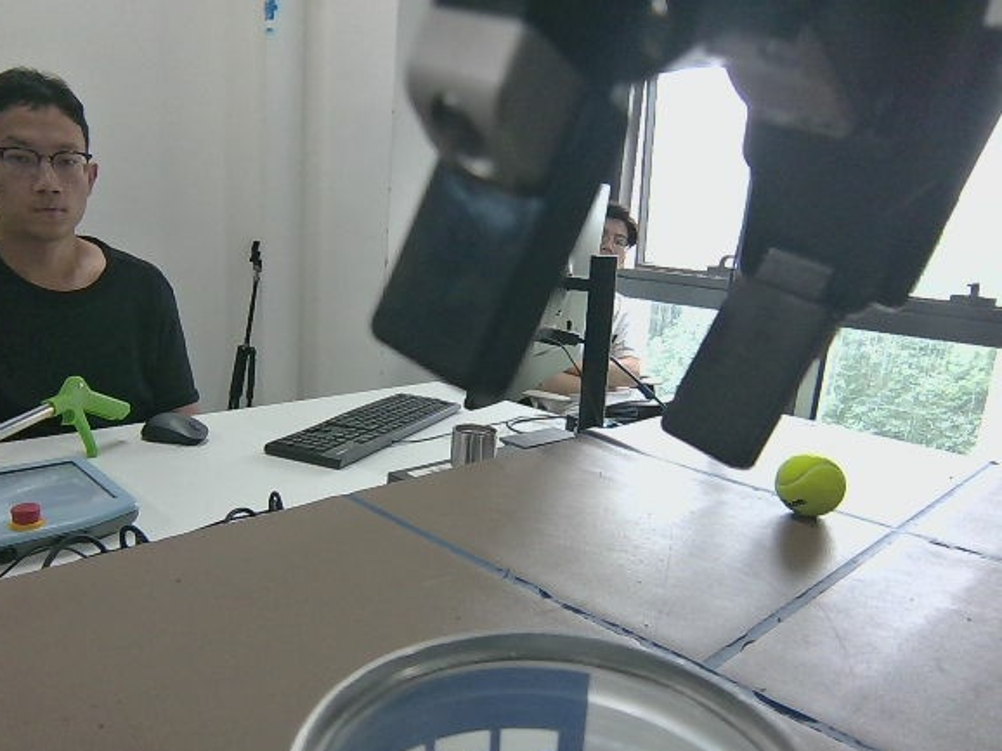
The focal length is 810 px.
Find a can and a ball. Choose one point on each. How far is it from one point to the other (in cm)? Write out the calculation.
Can: pixel (541, 732), depth ≈ 46.8 cm
Ball: pixel (812, 484), depth ≈ 81.9 cm
Gap across the image ≈ 33.6 cm
Depth gap = 81.9 - 46.8 = 35.1 cm
Total distance = √(gap across the image² + depth gap²) = √(33.6² + 35.1²) = 48.6 cm
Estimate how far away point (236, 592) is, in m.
0.610
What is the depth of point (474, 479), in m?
0.902
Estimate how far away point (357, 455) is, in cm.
122.4
